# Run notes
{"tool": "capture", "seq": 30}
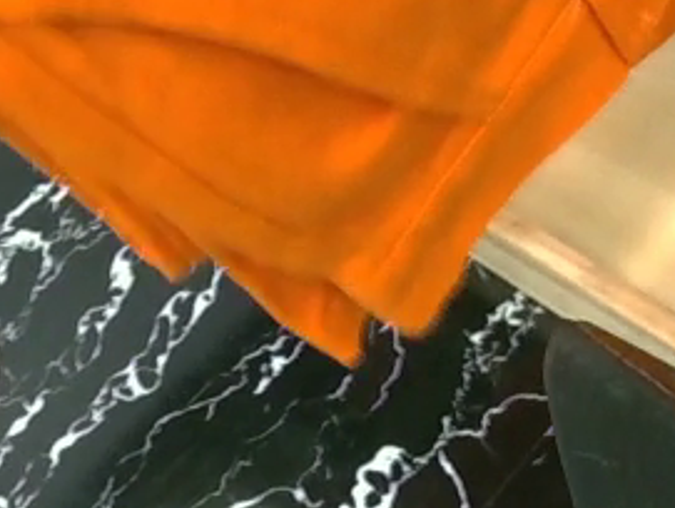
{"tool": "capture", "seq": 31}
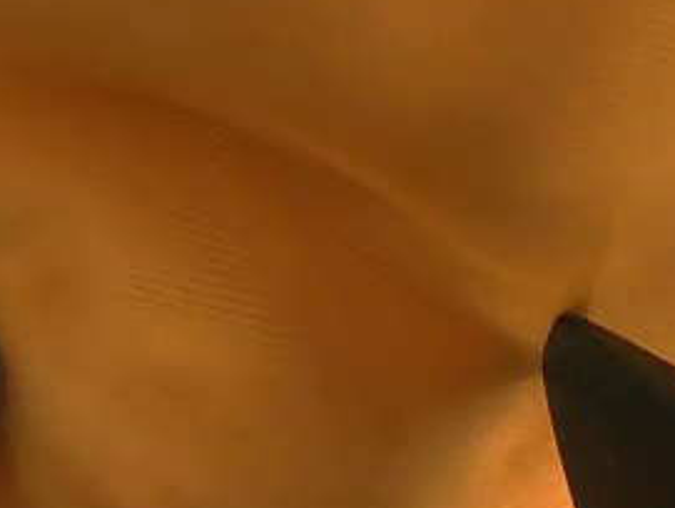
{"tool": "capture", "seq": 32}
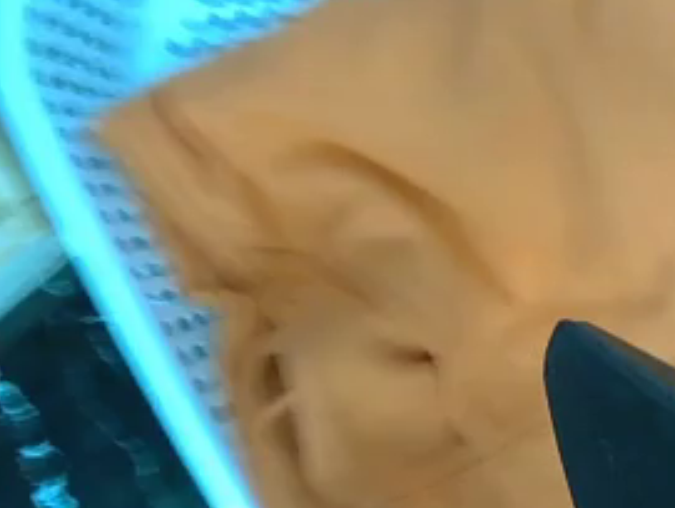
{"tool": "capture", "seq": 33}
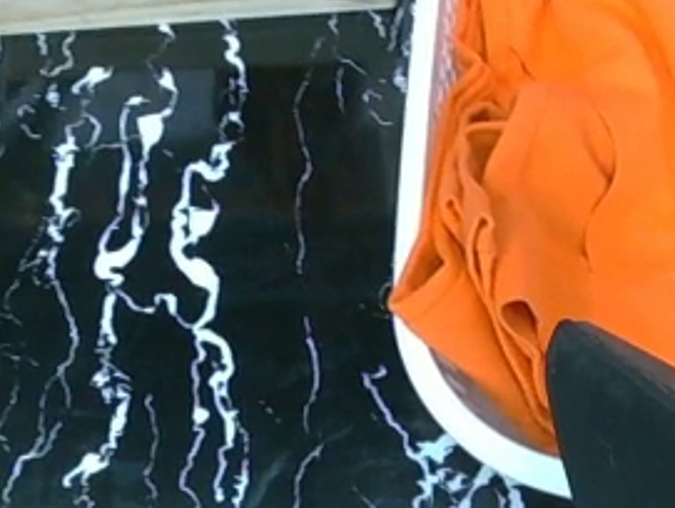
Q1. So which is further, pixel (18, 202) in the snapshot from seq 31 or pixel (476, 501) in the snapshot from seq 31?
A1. Pixel (476, 501) in the snapshot from seq 31 is the more distant one.

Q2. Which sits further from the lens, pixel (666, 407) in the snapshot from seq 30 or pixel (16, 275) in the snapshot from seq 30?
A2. Pixel (16, 275) in the snapshot from seq 30 sits farther back.

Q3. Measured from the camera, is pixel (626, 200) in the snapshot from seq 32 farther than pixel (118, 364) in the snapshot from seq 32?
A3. nope

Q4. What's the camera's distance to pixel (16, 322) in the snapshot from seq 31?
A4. It's roughly 0.134 m from the lens.

